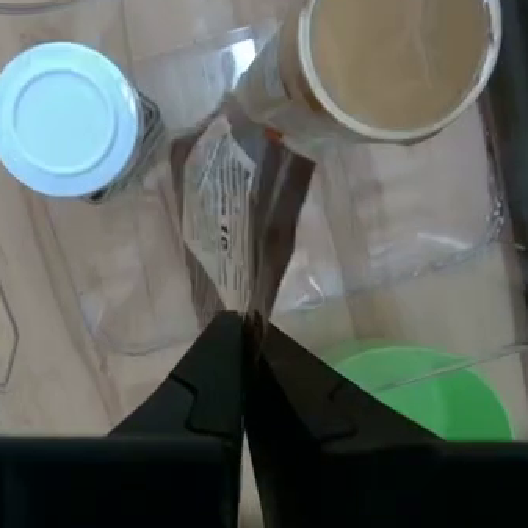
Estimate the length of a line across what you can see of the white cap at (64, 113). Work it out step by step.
Physical size ~ 4.5 cm
Opposite edges: (64, 43), (64, 196)
Size in pixels = 196 - 43 = 153 px
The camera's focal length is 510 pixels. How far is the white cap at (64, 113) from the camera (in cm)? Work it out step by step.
Depth = focal length * physical size / size in pixels = 510 * 4.5 / 153 = 15.0 cm
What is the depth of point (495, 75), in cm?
25.1
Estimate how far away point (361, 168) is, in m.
0.27
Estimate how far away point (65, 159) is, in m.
0.15
